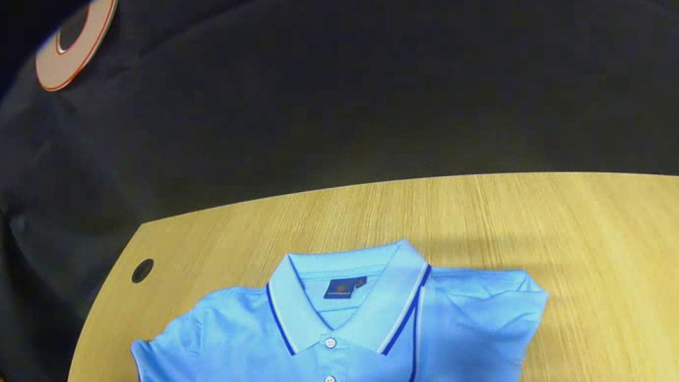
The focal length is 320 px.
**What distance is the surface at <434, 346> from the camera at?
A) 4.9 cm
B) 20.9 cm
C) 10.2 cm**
B) 20.9 cm

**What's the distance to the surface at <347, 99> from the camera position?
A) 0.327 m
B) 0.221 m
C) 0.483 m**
A) 0.327 m

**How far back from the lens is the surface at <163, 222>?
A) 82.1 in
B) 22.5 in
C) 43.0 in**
B) 22.5 in

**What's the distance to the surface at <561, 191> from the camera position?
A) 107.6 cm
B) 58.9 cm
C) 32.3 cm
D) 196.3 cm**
C) 32.3 cm

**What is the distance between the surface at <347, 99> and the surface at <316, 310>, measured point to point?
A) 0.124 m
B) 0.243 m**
B) 0.243 m

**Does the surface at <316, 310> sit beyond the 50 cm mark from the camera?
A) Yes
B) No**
B) No

